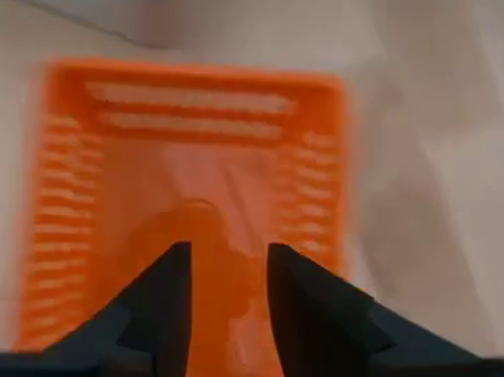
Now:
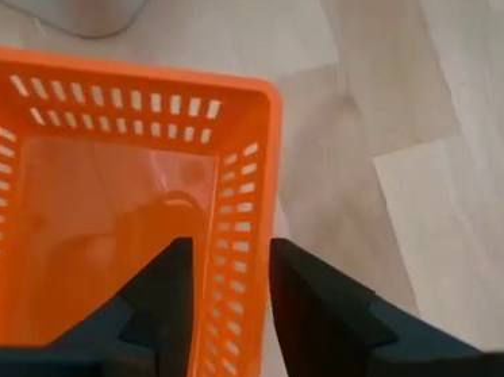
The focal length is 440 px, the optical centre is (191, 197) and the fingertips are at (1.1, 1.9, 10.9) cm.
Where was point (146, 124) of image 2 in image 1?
[216, 122]
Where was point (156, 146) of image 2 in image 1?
[222, 143]
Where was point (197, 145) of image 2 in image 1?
[262, 140]
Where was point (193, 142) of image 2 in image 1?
[259, 137]
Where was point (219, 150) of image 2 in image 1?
[283, 144]
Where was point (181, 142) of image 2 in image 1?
[247, 138]
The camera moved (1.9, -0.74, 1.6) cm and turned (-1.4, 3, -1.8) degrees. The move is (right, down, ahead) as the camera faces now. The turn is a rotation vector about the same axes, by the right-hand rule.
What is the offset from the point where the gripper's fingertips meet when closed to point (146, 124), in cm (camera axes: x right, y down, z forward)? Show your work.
In image 1: (216, 122)
Lens distortion: small
Corrected for the turn = (216, 122) rotated by (1.4, -3, 1.8) degrees = (196, 111)
Disparity in x = 196 - 146 = 50 px
Pixels from centre = 196 - 191 = 5 px
Depth = (focal length · move right - pixels from centre · move ahead) / disparity = (440 · 1.9 - 5 · 1.6) / 50 = (836 - 8) / 50 = 828 / 50 = 16.6 cm
Right of the camera = (x - centre x) · depth / focal length = (146 - 191) · 16.6 / 440 = -1.7 cm
Down from the camera = (y - centre y) · depth / focal length = (124 - 197) · 16.6 / 440 = -2.8 cm
Offset = (right, down, depth) - fingertips = (-1.7, -2.8, 16.6) - (1.1, 1.9, 10.9) = (-2.8, -4.7, 5.7) cm
Between the fingers? no
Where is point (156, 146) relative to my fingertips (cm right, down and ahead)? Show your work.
In image 1: (222, 143)
Lens distortion: small
Corrected for the turn = (222, 143) rotated by (1.4, -3, 1.8) degrees = (201, 133)
Disparity in x = 201 - 156 = 45 px
Pixels from centre = 201 - 191 = 10 px
Depth = (focal length · move right - pixels from centre · move ahead) / disparity = (440 · 1.9 - 10 · 1.6) / 45 = (836 - 16) / 45 = 820 / 45 = 18.2 cm
Right of the camera = (x - centre x) · depth / focal length = (156 - 191) · 18.2 / 440 = -1.4 cm
Down from the camera = (y - centre y) · depth / focal length = (146 - 197) · 18.2 / 440 = -2.1 cm
Offset = (right, down, depth) - fingertips = (-1.4, -2.1, 18.2) - (1.1, 1.9, 10.9) = (-2.5, -4.0, 7.3) cm
Between the fingers? no
